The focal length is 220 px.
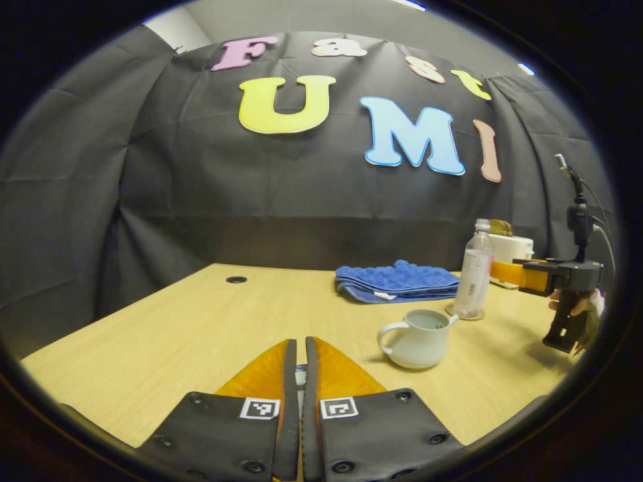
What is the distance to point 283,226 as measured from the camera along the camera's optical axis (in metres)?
0.645

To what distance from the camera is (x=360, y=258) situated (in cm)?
67.7

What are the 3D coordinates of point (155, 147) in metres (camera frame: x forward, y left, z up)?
(0.540, 0.595, 0.404)

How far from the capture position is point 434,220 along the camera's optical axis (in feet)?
2.173

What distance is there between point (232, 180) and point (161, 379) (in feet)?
2.050

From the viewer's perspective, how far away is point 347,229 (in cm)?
65.5

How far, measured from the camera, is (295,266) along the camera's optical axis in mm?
681

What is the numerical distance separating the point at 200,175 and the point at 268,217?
28.8 centimetres

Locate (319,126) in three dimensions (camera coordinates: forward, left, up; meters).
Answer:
(0.613, -0.002, 0.426)

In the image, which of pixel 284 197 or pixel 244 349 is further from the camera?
pixel 284 197

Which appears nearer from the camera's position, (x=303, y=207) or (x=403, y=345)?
(x=403, y=345)

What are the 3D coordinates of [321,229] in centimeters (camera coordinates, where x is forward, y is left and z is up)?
(65.2, -0.1, 4.1)

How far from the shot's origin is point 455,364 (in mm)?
204

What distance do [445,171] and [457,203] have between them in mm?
137

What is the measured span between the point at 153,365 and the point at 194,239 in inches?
22.31

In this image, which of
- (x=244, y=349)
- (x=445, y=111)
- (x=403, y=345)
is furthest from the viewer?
(x=445, y=111)

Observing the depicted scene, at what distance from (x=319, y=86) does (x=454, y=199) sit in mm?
671

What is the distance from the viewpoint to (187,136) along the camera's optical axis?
1.828 ft

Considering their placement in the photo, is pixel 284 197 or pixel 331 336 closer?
pixel 331 336

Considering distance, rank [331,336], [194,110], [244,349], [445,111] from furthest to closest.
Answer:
1. [445,111]
2. [194,110]
3. [331,336]
4. [244,349]

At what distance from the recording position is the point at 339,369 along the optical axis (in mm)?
92

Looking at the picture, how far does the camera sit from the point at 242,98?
1.875 feet

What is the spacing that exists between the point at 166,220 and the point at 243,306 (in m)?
0.502
